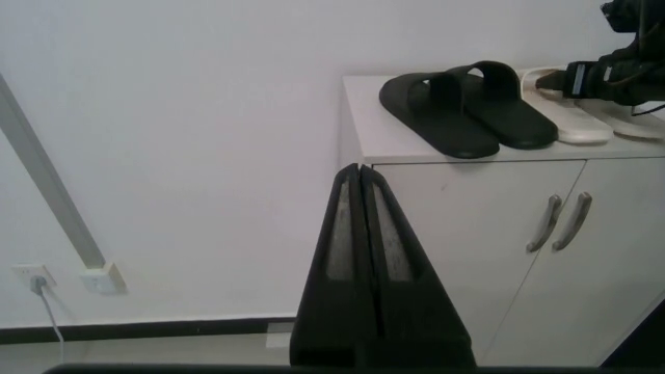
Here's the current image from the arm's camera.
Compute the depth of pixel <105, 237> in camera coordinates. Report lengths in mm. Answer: 627 mm or so.
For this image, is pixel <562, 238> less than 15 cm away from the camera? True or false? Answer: False
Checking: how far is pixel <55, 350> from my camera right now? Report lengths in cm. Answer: The depth is 77.6 cm.
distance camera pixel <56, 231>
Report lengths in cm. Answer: It's 61.0 cm away.
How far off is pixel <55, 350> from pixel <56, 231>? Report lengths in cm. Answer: Around 36.6 cm.
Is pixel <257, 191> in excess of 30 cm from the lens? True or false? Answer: True
